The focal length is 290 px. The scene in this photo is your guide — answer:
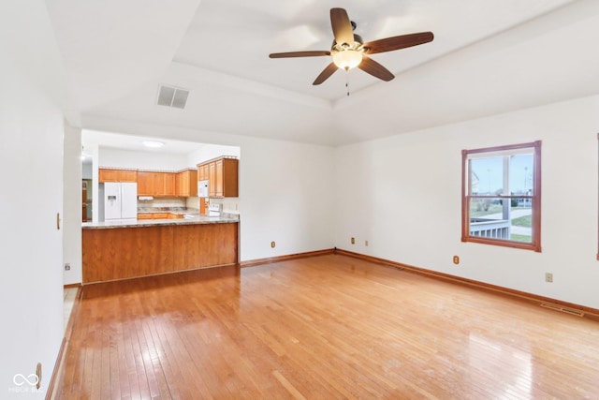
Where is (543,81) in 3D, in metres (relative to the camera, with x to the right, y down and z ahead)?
(2.80, -1.37, 3.37)

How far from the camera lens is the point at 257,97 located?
4.59 m

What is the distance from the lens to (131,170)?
797 centimetres

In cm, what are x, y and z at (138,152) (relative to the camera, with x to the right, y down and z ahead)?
(-459, -136, 832)

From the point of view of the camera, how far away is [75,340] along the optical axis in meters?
2.68

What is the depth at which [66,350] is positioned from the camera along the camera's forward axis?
249 centimetres

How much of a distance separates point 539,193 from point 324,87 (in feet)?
10.8

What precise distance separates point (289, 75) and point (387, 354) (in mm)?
3599

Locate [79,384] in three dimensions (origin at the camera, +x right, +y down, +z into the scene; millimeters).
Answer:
(-1563, 1308, 2076)

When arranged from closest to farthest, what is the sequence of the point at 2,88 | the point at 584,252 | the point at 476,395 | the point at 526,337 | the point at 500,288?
the point at 2,88, the point at 476,395, the point at 526,337, the point at 584,252, the point at 500,288

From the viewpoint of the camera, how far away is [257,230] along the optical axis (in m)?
5.80

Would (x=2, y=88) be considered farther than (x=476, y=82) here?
No

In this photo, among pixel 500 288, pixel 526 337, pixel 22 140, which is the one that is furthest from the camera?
pixel 500 288

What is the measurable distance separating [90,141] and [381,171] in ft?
22.0

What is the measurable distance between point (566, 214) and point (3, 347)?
5009 millimetres

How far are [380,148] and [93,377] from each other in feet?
17.6

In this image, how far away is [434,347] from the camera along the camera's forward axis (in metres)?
2.61

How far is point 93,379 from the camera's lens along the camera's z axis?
213 centimetres

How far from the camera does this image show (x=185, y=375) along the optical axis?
2.20 metres

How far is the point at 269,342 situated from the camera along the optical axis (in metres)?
2.69

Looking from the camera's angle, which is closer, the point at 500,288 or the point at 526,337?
the point at 526,337

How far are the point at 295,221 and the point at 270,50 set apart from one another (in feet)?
12.0

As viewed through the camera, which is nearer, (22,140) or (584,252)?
(22,140)
